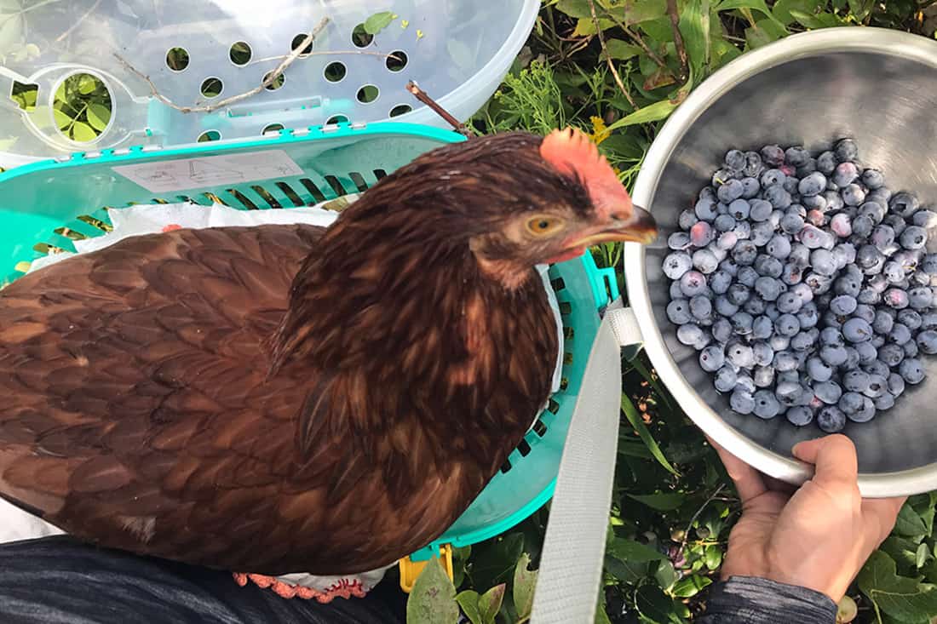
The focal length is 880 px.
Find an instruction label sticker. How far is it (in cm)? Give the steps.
Location: (209, 170)
Endpoints: (116, 173), (298, 165)
Size in the image = sqrt((298 - 116)^2 + (173 - 165)^2) = 182 px
Physical size ≈ 10.5 cm
Depth = focal length * physical size / size in the image = 880 * 10.5 / 182 = 50.8 cm
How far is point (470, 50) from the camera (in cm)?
58.2
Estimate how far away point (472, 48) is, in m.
0.581
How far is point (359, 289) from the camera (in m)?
0.326
